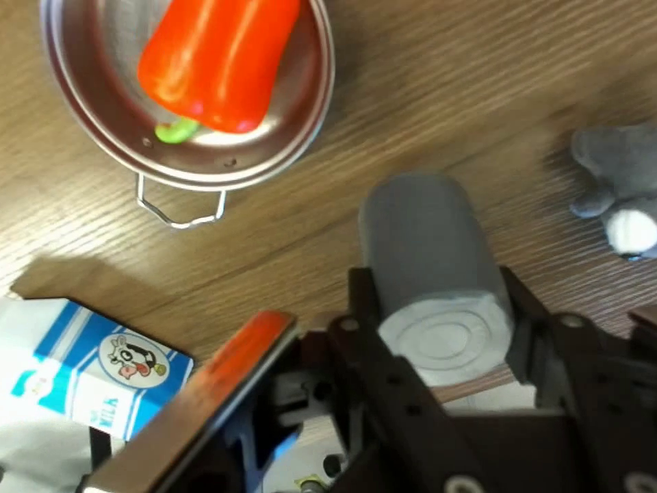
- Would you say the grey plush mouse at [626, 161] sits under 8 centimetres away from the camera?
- no
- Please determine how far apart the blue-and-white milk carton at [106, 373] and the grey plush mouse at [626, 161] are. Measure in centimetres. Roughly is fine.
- approximately 26 centimetres
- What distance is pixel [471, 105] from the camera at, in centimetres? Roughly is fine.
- approximately 21 centimetres
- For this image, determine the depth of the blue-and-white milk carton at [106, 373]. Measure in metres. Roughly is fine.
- approximately 0.26 metres
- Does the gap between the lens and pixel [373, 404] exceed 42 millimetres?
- yes
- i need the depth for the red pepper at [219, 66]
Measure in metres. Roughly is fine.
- approximately 0.17 metres
